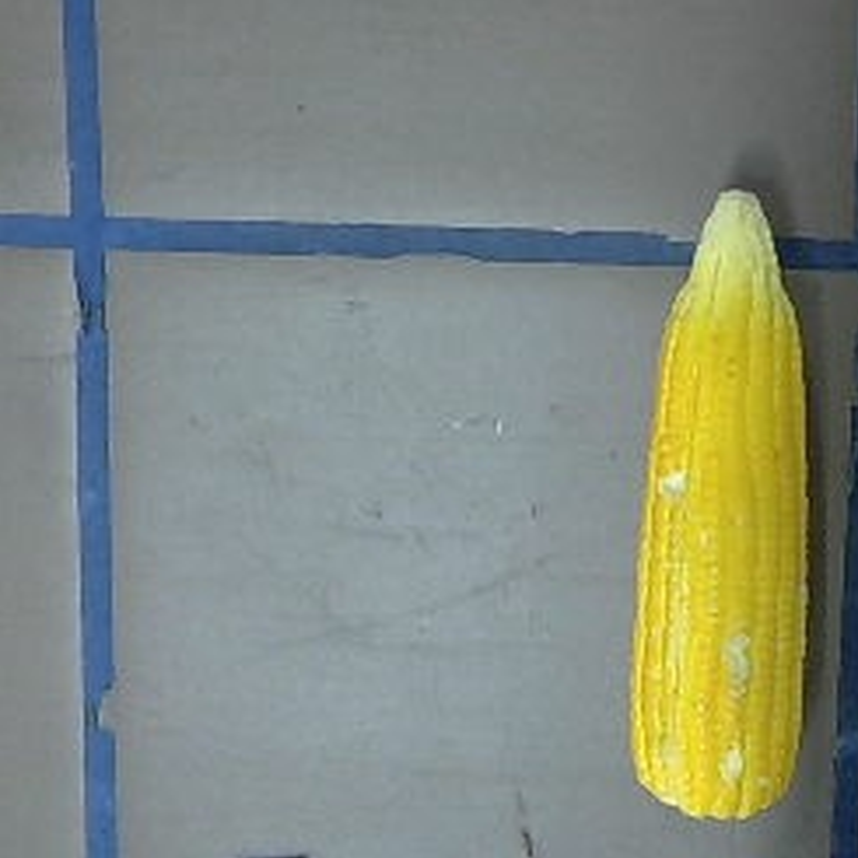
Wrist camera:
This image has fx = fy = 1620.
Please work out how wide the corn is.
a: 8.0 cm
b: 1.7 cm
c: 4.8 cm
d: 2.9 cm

c: 4.8 cm

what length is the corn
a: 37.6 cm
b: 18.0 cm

b: 18.0 cm

